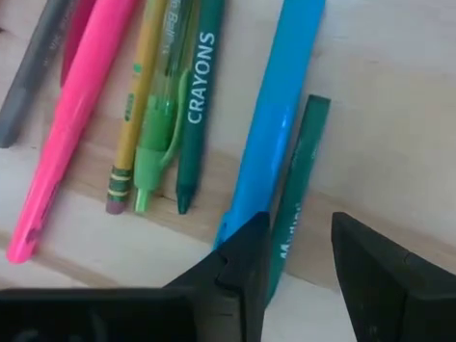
> Gripper needs to go left or right to reach the yellow pencil? Use a full sentence.
From the hand's current position, the yellow pencil is to the left.
> Which way is the pink highlighter at (85, 62), left or right of the gripper jaws? Use a full sentence.
Relative to my fingers, the pink highlighter at (85, 62) is on my left.
> Tell me the sideways distance I'd have to cover to line up with the blue marker. [inches] Use a full sentence.
The TCP must translate sideways to align with the blue marker, by 0.5 in to the left.
> In the direction the gripper is pointing, how far off is the blue marker, in inches? Use a full sentence.
The along-axis distance from the fingertips to the blue marker works out to 0.4 in.
> From the tips of the fingers, how far forward along the approach axis is the pink highlighter at (85, 62), in inches? Use a full sentence.
The pink highlighter at (85, 62) lies ahead of the gripper tips, along the gripper axis, by 1.0 in.
